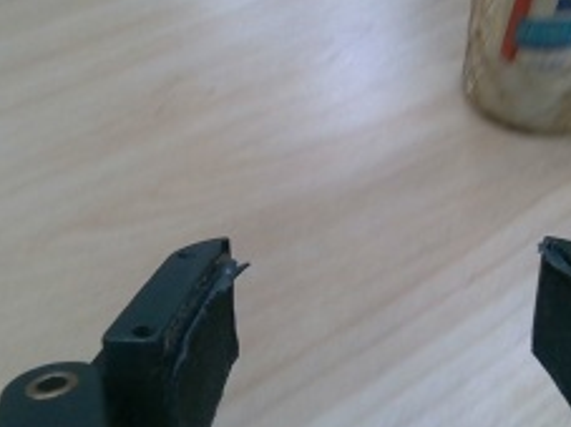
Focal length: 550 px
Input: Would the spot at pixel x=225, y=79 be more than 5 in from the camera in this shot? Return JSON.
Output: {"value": true}
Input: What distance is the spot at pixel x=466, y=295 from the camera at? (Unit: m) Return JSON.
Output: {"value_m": 0.20}
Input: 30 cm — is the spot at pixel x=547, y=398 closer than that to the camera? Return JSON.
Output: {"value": true}
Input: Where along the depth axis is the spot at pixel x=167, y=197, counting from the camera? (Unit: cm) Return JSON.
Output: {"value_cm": 24}
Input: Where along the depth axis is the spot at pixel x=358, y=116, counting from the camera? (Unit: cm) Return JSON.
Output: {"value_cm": 27}
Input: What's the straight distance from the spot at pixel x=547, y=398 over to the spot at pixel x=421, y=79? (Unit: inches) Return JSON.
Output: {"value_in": 7}
